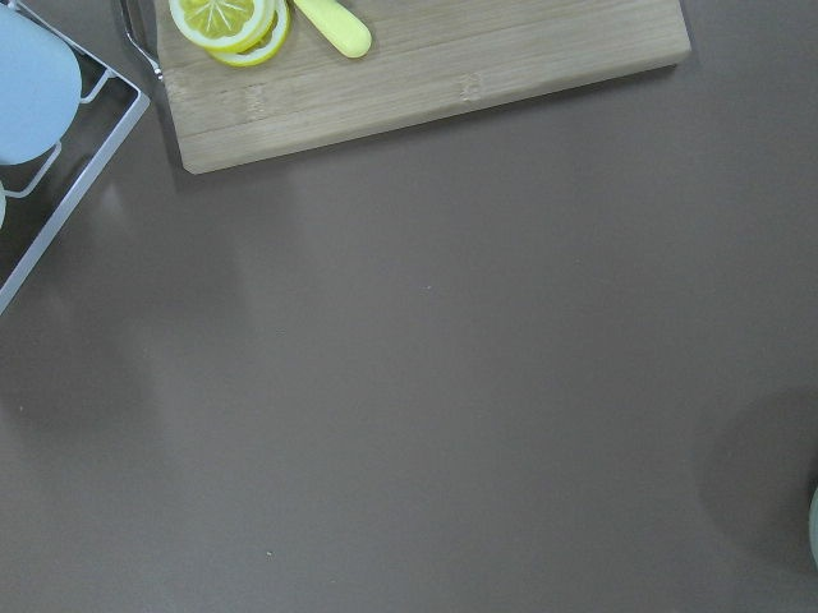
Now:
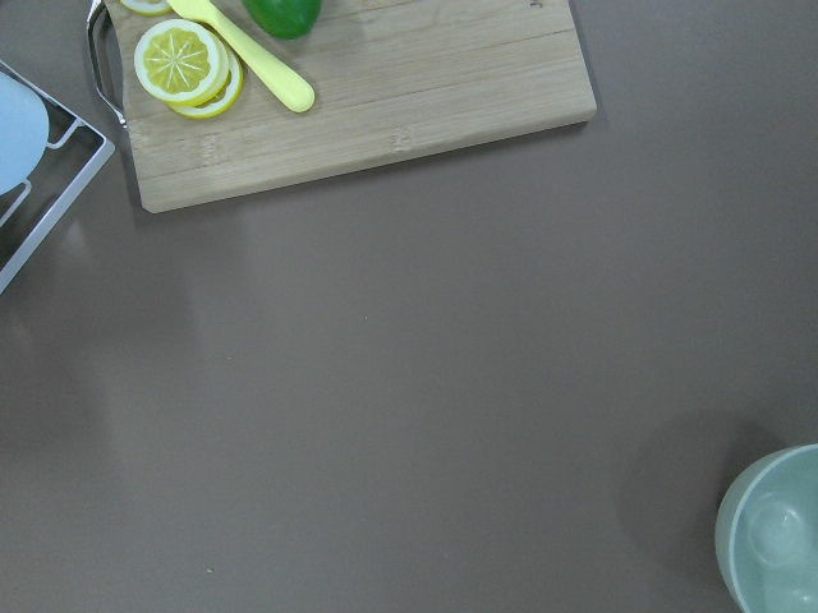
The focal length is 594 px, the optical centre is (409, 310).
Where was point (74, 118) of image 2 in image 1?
[105, 68]
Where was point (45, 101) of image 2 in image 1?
[74, 51]
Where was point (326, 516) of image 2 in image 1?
[389, 499]
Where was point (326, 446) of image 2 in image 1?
[388, 426]
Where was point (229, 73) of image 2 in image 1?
[275, 14]
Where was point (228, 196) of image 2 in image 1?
[276, 154]
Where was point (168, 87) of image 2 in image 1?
[207, 31]
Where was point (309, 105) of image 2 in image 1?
[366, 49]
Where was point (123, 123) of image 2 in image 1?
[158, 73]
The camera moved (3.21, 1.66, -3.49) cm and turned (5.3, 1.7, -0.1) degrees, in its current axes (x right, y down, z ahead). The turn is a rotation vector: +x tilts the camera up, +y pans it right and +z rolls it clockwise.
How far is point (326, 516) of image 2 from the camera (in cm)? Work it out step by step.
In image 1: (389, 499)
Lens distortion: small
Corrected for the turn = (389, 499) rotated by (-5.3, -1.7, 0.1) degrees = (370, 562)
Disparity in y = 562 - 516 = 46 px
Pixels from centre = 562 - 310 = 252 px
Depth = (focal length · move down - pixels from centre · move ahead) / disparity = (594 · 1.66 - 252 · (-3.49)) / 46 = (986.04 - (-879.48)) / 46 = 1865.52 / 46 = 40.6 cm
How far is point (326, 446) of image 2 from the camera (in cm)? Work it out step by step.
In image 1: (388, 426)
Lens distortion: small
Corrected for the turn = (388, 426) rotated by (-5.3, -1.7, 0.1) degrees = (369, 484)
Disparity in x = 369 - 326 = 43 px
Pixels from centre = 369 - 409 = -40 px
Depth = (focal length · move right - pixels from centre · move ahead) / disparity = (594 · 3.21 - (-40) · (-3.49)) / 43 = (1906.74 - 139.6) / 43 = 1767.14 / 43 = 41.1 cm
